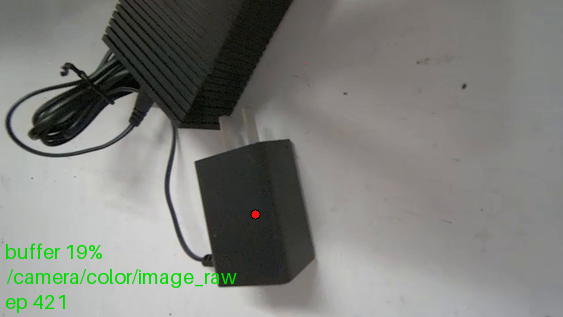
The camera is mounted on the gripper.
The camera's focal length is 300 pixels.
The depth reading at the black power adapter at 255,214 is 11.2cm.
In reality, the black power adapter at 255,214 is 4.1cm wide.
